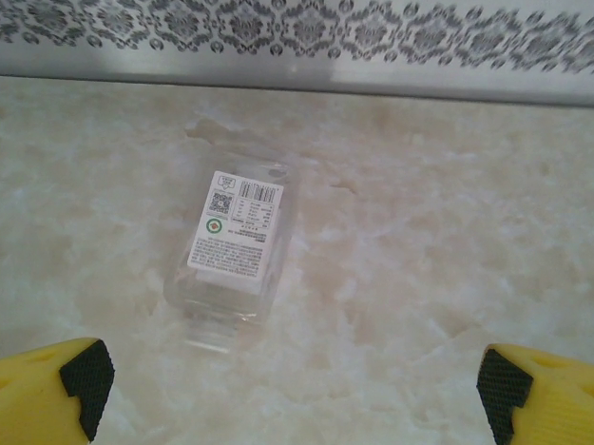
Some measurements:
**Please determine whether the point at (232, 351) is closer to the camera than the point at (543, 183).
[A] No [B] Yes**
B

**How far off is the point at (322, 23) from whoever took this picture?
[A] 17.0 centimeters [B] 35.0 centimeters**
B

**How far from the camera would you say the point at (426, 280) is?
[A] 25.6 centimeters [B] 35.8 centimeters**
B

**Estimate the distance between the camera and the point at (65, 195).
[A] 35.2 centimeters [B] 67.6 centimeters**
A

